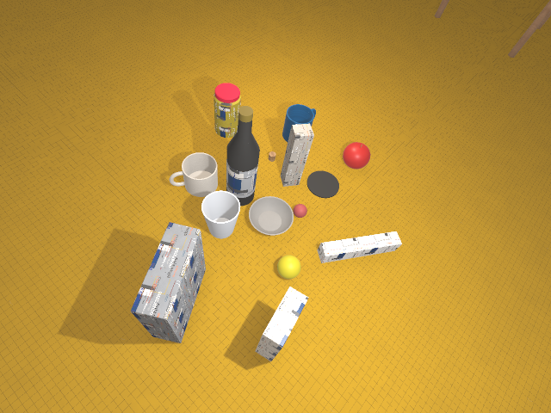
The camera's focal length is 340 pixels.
**Which one is closer up, the coaster located at (323,184) or the bottle located at (243,159)?
Options: the coaster | the bottle**
the bottle

**distance camera the jar located at (226,109)
Options: 15 cm | 93 cm | 27 cm | 50 cm**
93 cm

**Estimate the distance from the camera to the ball located at (288,267).
Options: 78 cm | 35 cm | 24 cm | 52 cm**
78 cm

**Could you estimate how far point (190,192) is from the camera?
Options: 90 cm | 62 cm**
90 cm

**farther from camera: point (210,225) than point (328,197)?
Options: No | Yes**
No

**Check: point (287,223) nearer than 50 cm to camera?
Options: No | Yes**
No

